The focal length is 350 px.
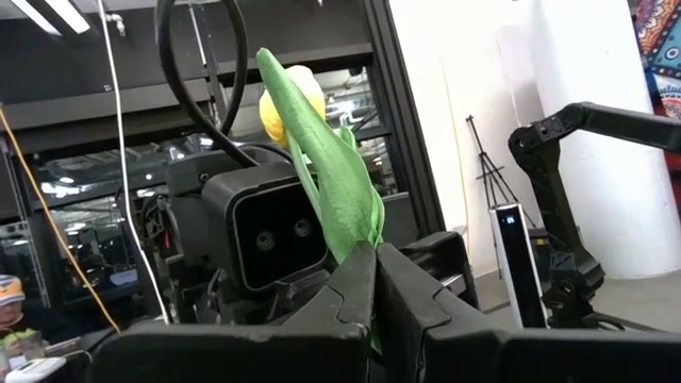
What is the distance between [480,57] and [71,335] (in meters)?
3.905

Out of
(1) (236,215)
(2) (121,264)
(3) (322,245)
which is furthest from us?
(2) (121,264)

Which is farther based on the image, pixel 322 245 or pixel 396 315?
pixel 322 245

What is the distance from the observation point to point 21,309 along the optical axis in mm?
2171

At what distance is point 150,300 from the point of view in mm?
1074

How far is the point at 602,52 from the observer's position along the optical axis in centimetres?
235.8

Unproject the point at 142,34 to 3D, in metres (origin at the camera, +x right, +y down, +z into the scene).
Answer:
(-1.697, -1.353, 2.879)

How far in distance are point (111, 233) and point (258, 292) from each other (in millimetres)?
3496

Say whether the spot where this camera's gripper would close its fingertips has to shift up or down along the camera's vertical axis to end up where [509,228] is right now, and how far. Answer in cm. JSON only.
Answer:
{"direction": "down", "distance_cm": 15.5}

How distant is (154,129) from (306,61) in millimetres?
1455

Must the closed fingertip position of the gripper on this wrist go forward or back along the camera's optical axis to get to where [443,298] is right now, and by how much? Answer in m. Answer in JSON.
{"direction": "back", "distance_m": 0.042}

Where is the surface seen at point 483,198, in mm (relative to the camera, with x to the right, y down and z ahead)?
(1381, 32, 3394)

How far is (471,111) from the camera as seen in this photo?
323.2 centimetres

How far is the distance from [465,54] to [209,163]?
3428mm

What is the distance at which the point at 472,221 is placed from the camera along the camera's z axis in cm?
333.5

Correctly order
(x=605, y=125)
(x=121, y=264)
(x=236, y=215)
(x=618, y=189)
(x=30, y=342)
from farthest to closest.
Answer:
1. (x=121, y=264)
2. (x=618, y=189)
3. (x=30, y=342)
4. (x=605, y=125)
5. (x=236, y=215)

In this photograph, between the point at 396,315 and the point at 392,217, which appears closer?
the point at 396,315

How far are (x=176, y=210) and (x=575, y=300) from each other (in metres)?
0.655

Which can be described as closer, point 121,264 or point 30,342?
point 30,342

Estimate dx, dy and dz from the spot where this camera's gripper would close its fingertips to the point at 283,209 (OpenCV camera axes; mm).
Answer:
(-36, -13, 43)

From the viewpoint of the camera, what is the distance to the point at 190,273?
224 millimetres

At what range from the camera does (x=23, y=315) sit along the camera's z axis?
7.304 ft

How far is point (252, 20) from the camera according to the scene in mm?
2962

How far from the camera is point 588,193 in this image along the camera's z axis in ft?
9.251

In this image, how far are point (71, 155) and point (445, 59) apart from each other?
10.851 feet

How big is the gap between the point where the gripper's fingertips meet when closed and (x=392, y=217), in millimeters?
1976

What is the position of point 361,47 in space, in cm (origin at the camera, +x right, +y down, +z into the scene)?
(16.4, -136.5, 317.8)
